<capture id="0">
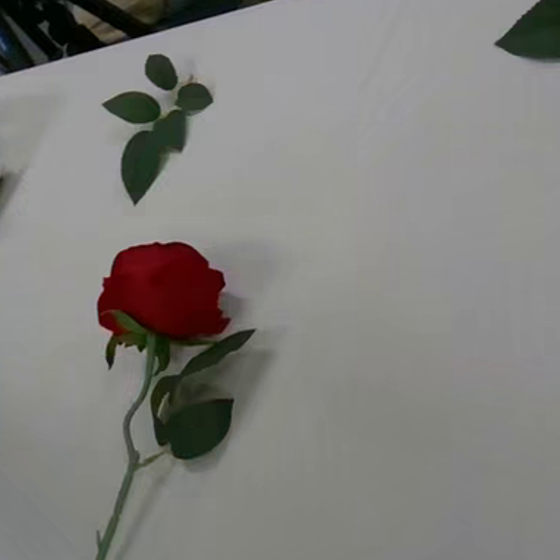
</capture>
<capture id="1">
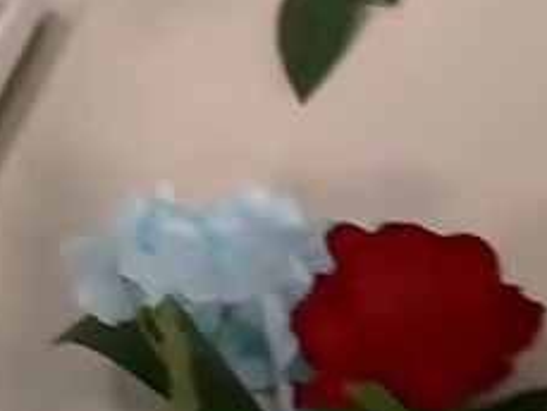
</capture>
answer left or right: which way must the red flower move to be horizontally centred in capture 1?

left

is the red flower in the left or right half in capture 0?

left

